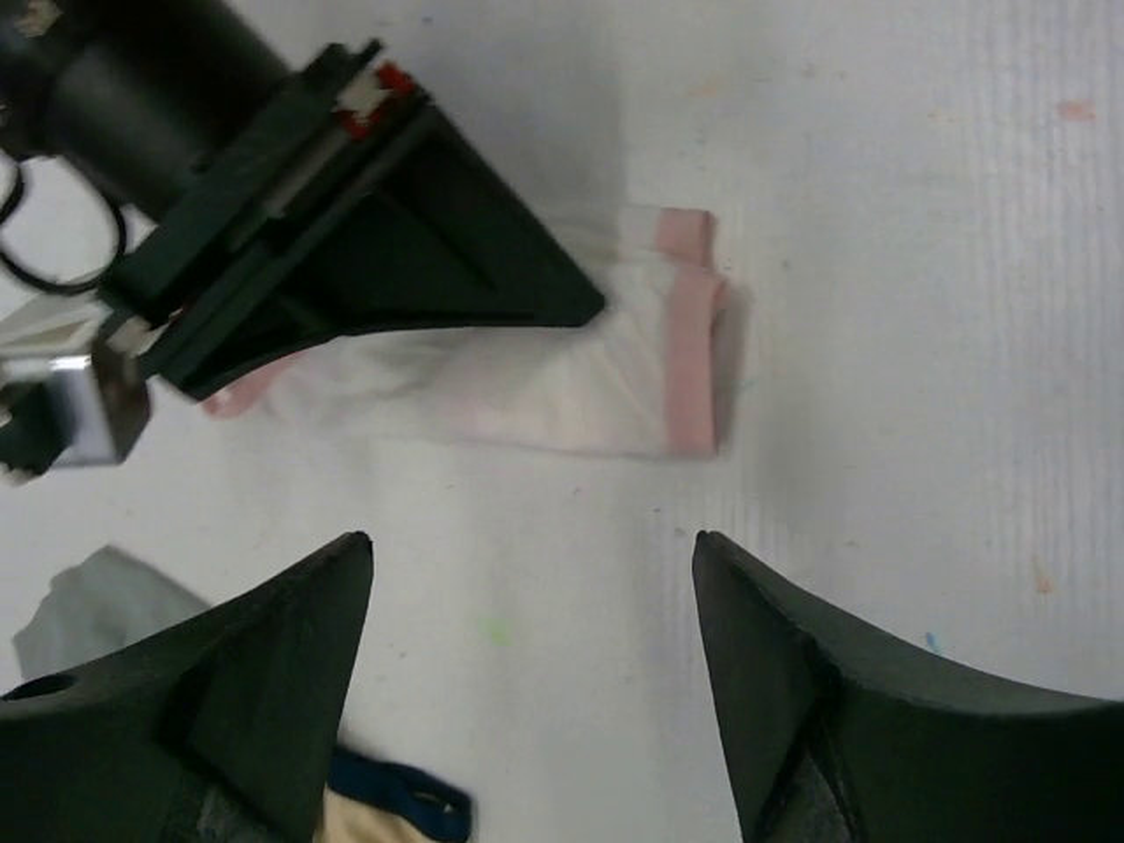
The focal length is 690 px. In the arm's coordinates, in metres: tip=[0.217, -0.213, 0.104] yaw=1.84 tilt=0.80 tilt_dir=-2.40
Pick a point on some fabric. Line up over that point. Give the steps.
Fabric: pixel (622, 385)
Going straight down, the gripper lands at: (666, 460)
Error right in the picture ≈ -0.017 m
Error up in the picture ≈ 0.024 m
Picture right, in the arm's axes = (cos(yaw), sin(yaw)) = (cos(1.84), sin(1.84)) = (-0.266, 0.964)
Picture up, in the arm's axes = (-sin(yaw), cos(yaw)) = (-0.964, -0.266)
Move = error right · picture right + error up · picture up = -0.017 · (-0.266, 0.964) + 0.024 · (-0.964, -0.266) = (-0.019, -0.023) m
Goal = tip + move = (0.217, -0.213) + (-0.019, -0.023) = (0.198, -0.236) m
Length of the move = √((-0.019)² + (-0.023)²) = 0.030 m
Lined up before moving (within 0.02 m)? 0.030 ≥ 0.02, so no
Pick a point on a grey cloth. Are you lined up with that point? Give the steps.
Grey cloth: pixel (111, 601)
Going straight down, the gripper lands at: (666, 460)
Error right in the picture ≈ -0.297 m
Error up in the picture ≈ -0.100 m
Picture right, in the arm's axes = (cos(yaw), sin(yaw)) = (cos(1.84), sin(1.84)) = (-0.266, 0.964)
Picture up, in the arm's axes = (-sin(yaw), cos(yaw)) = (-0.964, -0.266)
Move = error right · picture right + error up · picture up = -0.297 · (-0.266, 0.964) + (-0.100) · (-0.964, -0.266) = (0.175, -0.260) m
Goal = tip + move = (0.217, -0.213) + (0.175, -0.260) = (0.392, -0.473) m
Length of the move = √(0.175² + (-0.260)²) = 0.313 m
Lined up (within 0.02 m)? 0.313 ≥ 0.02, so no
